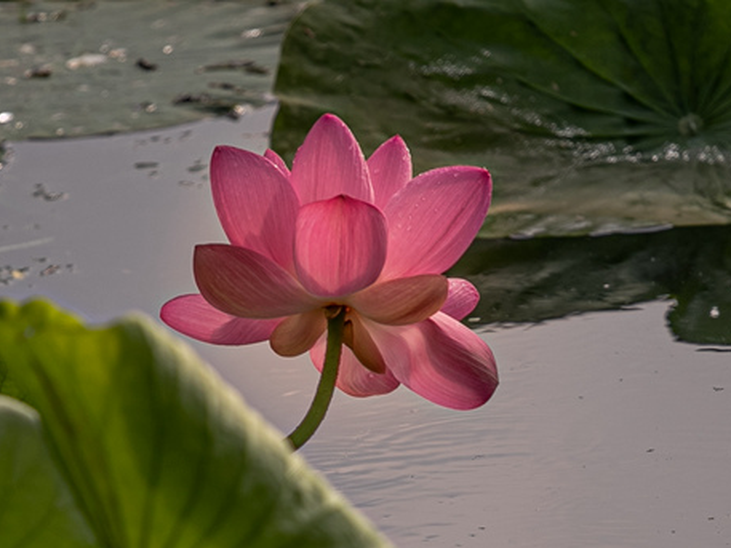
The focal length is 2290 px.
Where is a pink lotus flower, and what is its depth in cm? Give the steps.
Position in the image: (346, 266)
Edges: (215, 206), (490, 350)
Span in the image = √((490 − 215)² + (350 − 206)²) = 310 px
Real span ≈ 18.0 cm
Distance = focal length × real span / span in the image = 2290 × 18.0 / 310 = 133.0 cm
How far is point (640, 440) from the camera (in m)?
1.599
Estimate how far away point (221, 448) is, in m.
0.939
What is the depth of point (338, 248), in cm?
130.2
